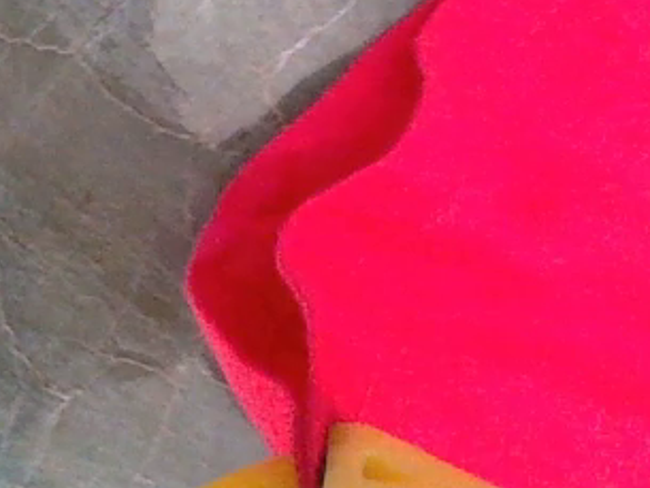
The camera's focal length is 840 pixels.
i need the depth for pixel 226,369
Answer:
13.0 cm
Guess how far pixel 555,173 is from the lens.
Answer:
13.6 cm
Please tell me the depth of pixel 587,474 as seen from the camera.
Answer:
15.1 cm
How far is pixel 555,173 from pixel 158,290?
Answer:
6.6 cm
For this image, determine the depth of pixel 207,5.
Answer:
11.8 cm
